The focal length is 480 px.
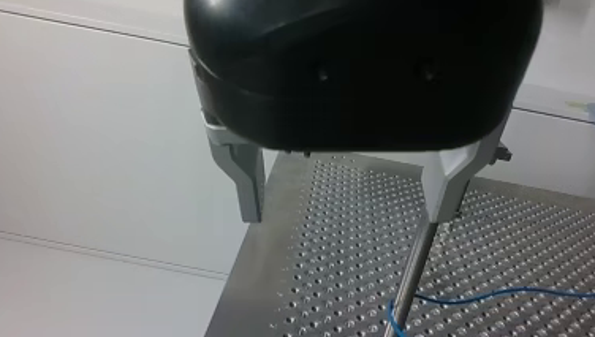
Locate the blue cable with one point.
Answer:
[485,296]

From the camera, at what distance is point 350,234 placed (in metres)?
0.54

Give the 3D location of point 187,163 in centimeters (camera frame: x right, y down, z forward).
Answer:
(-30.6, -1.3, 135.0)

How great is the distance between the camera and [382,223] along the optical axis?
1.885 ft

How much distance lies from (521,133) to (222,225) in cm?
85.8

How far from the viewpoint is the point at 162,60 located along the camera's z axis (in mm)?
1235

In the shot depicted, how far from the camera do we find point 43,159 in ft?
4.55

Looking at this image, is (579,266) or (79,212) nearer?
(579,266)

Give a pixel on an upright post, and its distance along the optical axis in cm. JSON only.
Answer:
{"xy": [404, 291], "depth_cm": 30.6}

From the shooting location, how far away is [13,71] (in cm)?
129.1

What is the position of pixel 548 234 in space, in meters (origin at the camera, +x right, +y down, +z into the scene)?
(0.328, 0.087, 0.619)

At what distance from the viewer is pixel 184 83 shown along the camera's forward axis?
125.4 cm

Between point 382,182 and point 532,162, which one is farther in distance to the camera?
point 532,162

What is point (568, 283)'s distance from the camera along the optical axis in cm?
51.7

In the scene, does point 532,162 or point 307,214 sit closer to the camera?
point 307,214

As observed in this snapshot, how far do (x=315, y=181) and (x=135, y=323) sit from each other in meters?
0.86

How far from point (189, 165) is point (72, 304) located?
19.06 inches

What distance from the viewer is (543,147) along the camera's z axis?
1210 mm

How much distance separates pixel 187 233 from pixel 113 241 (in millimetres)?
237
